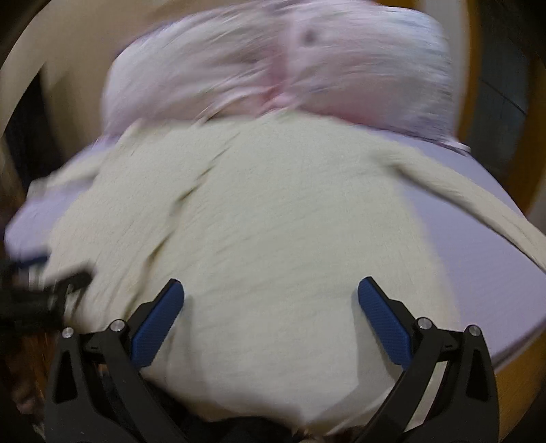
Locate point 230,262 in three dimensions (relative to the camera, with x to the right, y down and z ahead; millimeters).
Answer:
(-25, 23, 133)

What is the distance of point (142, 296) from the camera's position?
0.362 ft

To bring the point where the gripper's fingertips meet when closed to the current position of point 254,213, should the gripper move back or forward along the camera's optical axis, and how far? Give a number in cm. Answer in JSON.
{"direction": "forward", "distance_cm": 3.8}

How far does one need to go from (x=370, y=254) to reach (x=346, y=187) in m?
0.083

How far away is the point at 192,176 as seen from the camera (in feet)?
0.727

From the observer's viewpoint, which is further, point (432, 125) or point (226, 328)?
point (432, 125)

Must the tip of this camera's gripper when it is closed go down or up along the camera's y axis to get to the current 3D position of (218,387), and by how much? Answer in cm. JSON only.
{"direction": "down", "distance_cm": 3.9}

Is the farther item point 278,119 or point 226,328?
point 278,119

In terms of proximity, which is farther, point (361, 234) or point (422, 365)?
point (361, 234)

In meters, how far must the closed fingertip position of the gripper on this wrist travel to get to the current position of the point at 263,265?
0.013

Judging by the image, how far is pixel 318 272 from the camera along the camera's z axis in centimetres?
12.5

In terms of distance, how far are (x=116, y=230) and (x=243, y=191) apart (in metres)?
0.130

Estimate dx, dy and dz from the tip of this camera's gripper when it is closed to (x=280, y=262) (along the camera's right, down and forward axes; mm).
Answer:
(6, -14, 3)

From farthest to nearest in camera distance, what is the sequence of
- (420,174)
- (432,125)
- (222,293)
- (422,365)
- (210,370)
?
1. (432,125)
2. (420,174)
3. (222,293)
4. (210,370)
5. (422,365)

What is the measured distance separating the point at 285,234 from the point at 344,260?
46mm

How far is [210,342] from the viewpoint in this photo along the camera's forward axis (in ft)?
0.304

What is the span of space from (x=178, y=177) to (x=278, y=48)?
375 mm

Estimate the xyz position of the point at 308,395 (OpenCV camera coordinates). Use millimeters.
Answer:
(18, 77, 71)

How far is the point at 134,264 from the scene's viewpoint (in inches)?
5.13

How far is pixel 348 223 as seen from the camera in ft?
0.512

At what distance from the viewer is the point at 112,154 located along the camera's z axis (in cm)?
29.2

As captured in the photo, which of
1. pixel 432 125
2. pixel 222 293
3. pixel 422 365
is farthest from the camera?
pixel 432 125

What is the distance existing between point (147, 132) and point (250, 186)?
334 millimetres

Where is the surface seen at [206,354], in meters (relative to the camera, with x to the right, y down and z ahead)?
(-0.032, 0.064, 0.088)

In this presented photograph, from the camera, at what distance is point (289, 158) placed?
0.785 ft

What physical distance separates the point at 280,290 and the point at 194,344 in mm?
57

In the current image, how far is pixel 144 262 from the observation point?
0.132 meters
